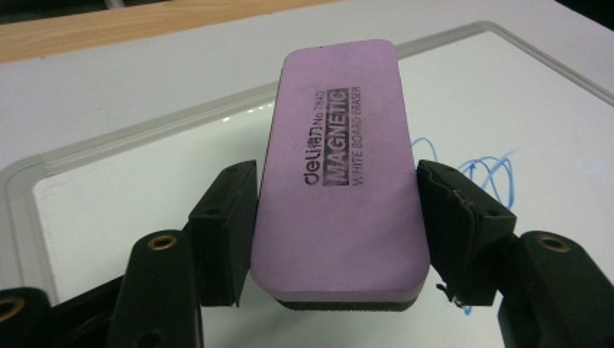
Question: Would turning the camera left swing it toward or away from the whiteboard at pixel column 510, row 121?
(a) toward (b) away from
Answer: (b)

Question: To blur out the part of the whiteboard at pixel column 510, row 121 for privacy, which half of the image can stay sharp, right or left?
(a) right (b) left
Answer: (b)

